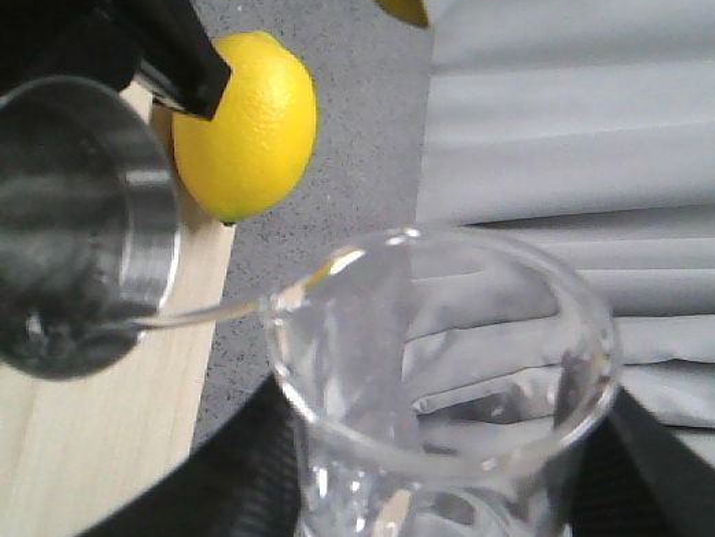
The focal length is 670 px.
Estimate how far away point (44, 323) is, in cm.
11.7
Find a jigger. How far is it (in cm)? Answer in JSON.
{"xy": [77, 223], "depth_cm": 12.2}
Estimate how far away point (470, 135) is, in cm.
74.0
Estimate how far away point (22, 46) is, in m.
0.13
